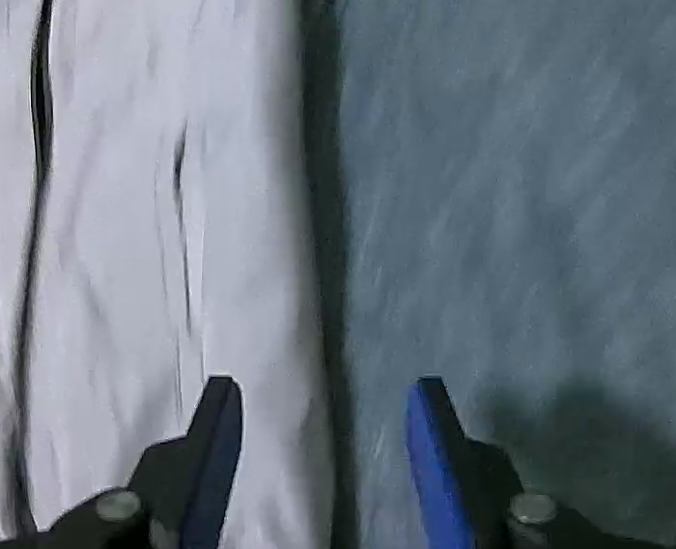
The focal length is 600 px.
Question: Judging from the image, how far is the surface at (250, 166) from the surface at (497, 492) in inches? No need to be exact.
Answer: 6

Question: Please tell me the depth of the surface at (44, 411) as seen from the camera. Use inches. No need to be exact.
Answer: 11

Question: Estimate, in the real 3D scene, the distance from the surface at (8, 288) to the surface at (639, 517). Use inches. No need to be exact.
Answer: 14

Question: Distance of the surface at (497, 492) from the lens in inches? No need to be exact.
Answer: 4

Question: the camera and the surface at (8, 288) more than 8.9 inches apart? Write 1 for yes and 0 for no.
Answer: 1

